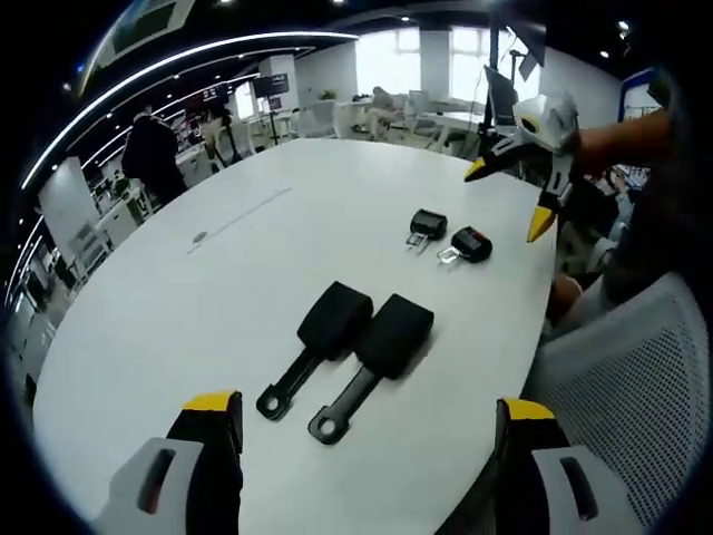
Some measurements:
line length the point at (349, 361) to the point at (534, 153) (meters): 0.361
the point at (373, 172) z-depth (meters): 0.541
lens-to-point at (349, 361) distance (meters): 0.229
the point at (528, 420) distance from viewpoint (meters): 0.069
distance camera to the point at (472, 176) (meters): 0.299
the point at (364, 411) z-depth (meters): 0.194
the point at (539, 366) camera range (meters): 0.200
